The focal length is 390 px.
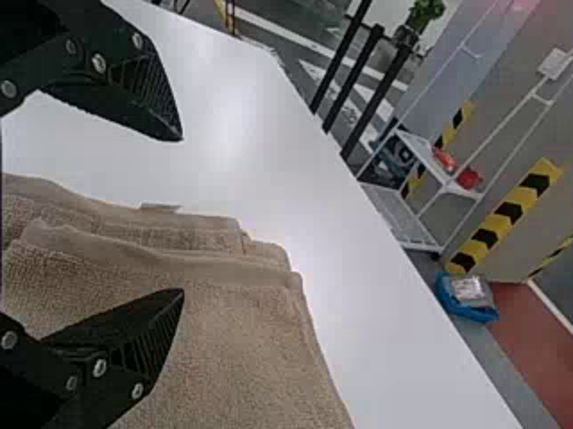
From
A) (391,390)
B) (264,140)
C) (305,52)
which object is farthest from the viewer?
(305,52)

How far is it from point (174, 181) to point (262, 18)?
19.250 feet

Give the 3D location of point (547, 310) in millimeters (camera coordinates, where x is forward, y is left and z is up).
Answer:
(2370, -1702, -628)

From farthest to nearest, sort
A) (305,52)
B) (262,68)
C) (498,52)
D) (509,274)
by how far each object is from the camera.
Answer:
(305,52), (509,274), (498,52), (262,68)

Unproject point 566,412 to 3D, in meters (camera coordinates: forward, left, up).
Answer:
(1.653, -1.286, -0.912)

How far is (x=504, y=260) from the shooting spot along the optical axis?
2190 millimetres

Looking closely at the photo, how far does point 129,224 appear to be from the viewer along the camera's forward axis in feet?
0.885

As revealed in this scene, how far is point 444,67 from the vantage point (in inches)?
95.53

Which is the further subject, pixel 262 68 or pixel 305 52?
pixel 305 52

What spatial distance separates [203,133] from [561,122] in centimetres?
191.0

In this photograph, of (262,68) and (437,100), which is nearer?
(262,68)

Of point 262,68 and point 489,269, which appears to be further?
point 489,269

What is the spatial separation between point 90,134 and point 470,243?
2078mm

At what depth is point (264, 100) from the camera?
0.645m

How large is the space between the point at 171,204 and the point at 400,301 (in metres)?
0.234

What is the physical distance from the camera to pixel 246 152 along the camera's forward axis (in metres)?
0.479

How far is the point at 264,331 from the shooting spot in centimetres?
24.8

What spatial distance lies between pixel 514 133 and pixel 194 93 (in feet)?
6.313

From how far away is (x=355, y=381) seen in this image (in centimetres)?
28.2

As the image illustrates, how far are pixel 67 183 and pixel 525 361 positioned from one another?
7.145 feet

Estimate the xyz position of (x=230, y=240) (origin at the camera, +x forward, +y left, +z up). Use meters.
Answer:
(0.281, 0.039, -0.018)

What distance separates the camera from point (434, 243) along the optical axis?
86.63 inches

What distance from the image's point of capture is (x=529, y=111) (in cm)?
186.7
